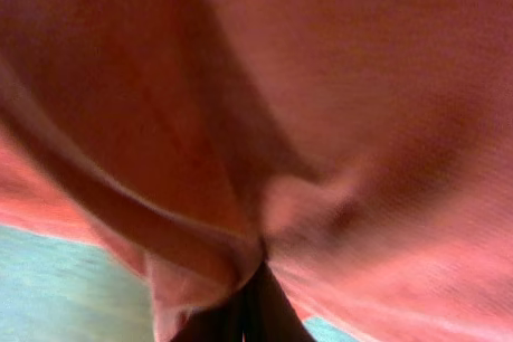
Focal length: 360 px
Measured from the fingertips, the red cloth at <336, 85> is two inches away.
